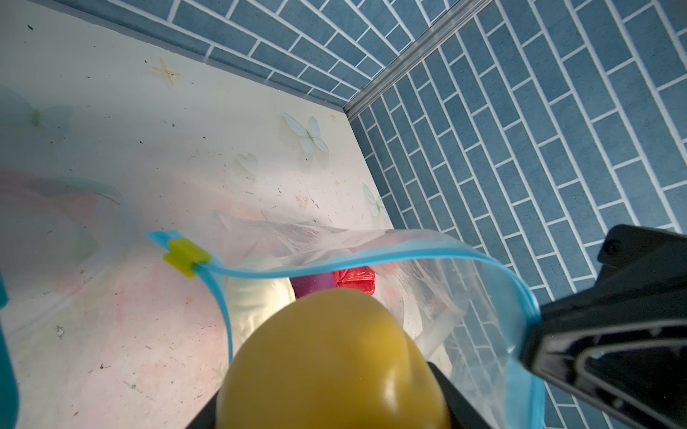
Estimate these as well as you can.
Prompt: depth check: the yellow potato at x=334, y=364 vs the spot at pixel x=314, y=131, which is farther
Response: the spot at pixel x=314, y=131

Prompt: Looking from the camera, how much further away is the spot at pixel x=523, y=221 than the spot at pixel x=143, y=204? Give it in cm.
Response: approx. 31.5 cm

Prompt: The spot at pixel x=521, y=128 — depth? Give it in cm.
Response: approx. 52.0 cm

